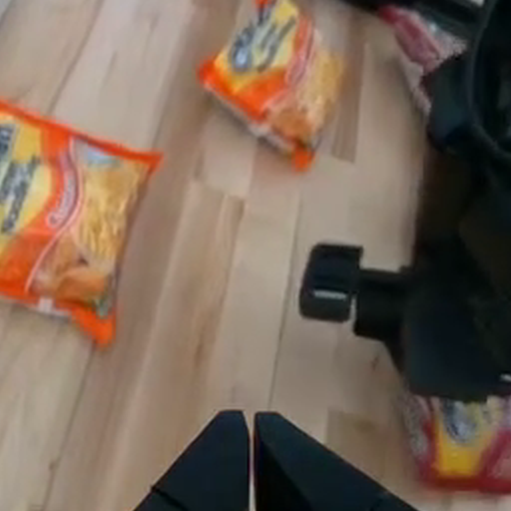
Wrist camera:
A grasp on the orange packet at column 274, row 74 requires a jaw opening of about 3.9 inches.
